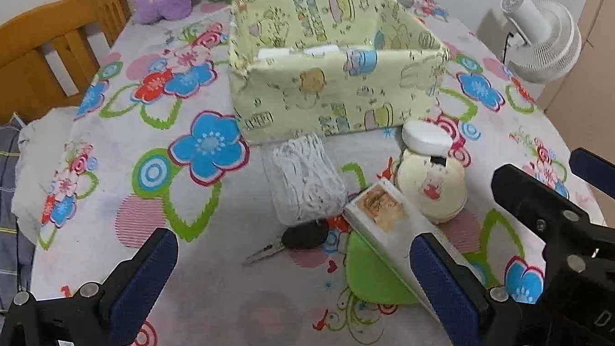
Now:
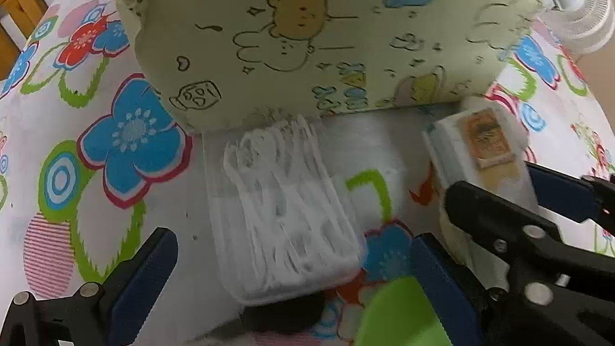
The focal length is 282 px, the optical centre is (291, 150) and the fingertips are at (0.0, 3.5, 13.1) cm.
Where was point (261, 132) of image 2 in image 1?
[293, 141]
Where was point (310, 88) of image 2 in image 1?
[317, 117]
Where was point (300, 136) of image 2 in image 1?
[313, 143]
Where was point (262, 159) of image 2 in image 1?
[294, 154]
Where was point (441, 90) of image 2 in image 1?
[393, 117]
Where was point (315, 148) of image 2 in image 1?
[322, 149]
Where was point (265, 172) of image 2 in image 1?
[297, 160]
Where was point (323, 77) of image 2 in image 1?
[324, 111]
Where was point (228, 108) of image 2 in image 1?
[275, 128]
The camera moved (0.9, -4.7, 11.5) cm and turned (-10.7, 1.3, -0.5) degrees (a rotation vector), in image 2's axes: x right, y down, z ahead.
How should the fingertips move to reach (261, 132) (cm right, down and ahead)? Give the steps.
Match in image 1: (293, 141)
Lens distortion: small
With the camera's turn undone = (293, 141) rotated by (10.7, -1.3, 0.5) degrees = (287, 87)
Parallax in y = 87 − 132 = -45 px
Pixels from centre = 87 − 150 = -63 px
Depth = (focal length × move down − pixels from centre × move ahead) / parallax = (282 × (-4.7) − (-63) × 11.5) / (-45) = (-1325.4 − (-724.5)) / (-45) = -600.9 / (-45) = 13.4 cm
Right of the camera = (x − centre x) × depth / focal length = (261 − 291) × 13.4 / 282 = -1.4 cm
Down from the camera = (y − centre y) × depth / focal length = (132 − 150) × 13.4 / 282 = -0.9 cm
Offset = (right, down, depth) − fingertips = (-1.4, -0.9, 13.4) − (0.0, 3.5, 13.1) = (-1.4, -4.4, 0.3) cm
Between the fingers? no
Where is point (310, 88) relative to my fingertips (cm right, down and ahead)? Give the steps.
Match in image 1: (317, 117)
Lens distortion: small
With the camera's turn undone = (317, 117) rotated by (10.7, -1.3, 0.5) degrees = (312, 62)
Parallax in y = 62 − 88 = -26 px
Pixels from centre = 62 − 150 = -88 px
Depth = (focal length × move down − pixels from centre × move ahead) / parallax = (282 × (-4.7) − (-88) × 11.5) / (-26) = (-1325.4 − (-1012)) / (-26) = -313.4 / (-26) = 12.1 cm
Right of the camera = (x − centre x) × depth / focal length = (310 − 291) × 12.1 / 282 = 0.8 cm
Down from the camera = (y − centre y) × depth / focal length = (88 − 150) × 12.1 / 282 = -2.7 cm
Offset = (right, down, depth) − fingertips = (0.8, -2.7, 12.1) − (0.0, 3.5, 13.1) = (0.8, -6.2, -1.0) cm
Between the fingers? no
